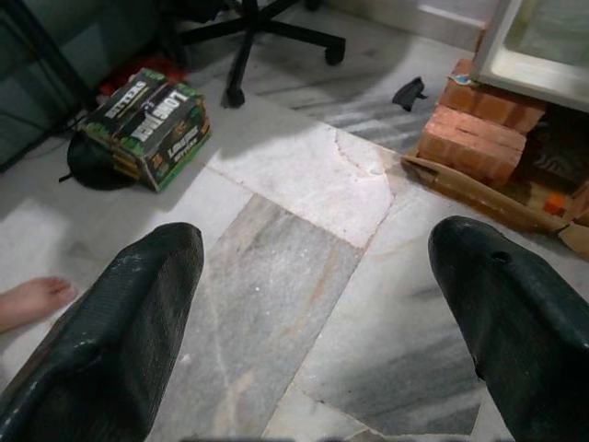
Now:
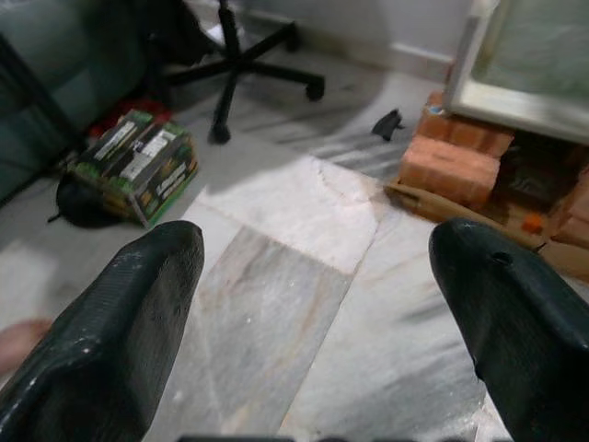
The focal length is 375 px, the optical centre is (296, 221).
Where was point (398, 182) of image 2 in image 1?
[417, 155]
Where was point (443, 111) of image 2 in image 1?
[469, 81]
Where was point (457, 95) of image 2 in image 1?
[487, 64]
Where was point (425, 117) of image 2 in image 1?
[450, 87]
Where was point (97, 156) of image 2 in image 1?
[107, 115]
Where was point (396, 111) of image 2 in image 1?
[418, 80]
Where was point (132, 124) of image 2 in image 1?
[143, 84]
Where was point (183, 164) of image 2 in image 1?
[195, 127]
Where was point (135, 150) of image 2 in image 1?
[146, 111]
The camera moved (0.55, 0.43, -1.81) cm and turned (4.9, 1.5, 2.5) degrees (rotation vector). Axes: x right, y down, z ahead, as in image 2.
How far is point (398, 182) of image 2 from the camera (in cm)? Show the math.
Match in image 1: (417, 155)
Lens distortion: small
Without the rotation = (417, 155) rotated by (-4.9, -1.5, -2.5) degrees = (403, 183)
Shift in x = 403 - 398 = 5 px, too small to triangulate
Depth ~ 91.7 cm
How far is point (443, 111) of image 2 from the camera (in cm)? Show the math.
Match in image 1: (469, 81)
Lens distortion: small
Without the rotation = (469, 81) rotated by (-4.9, -1.5, -2.5) degrees = (447, 111)
Shift in x = 447 - 443 = 4 px, too small to triangulate
Depth ~ 83.3 cm
